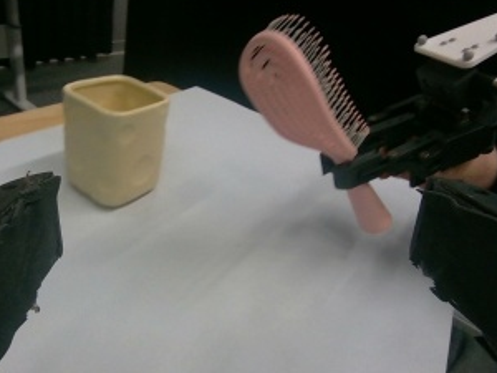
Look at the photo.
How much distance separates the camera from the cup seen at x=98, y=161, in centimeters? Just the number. 33.8
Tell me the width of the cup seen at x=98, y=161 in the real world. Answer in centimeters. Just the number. 9.6
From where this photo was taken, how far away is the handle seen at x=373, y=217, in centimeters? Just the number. 32.8
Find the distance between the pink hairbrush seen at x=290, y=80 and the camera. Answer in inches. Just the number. 9.6
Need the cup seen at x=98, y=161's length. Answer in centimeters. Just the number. 13.9
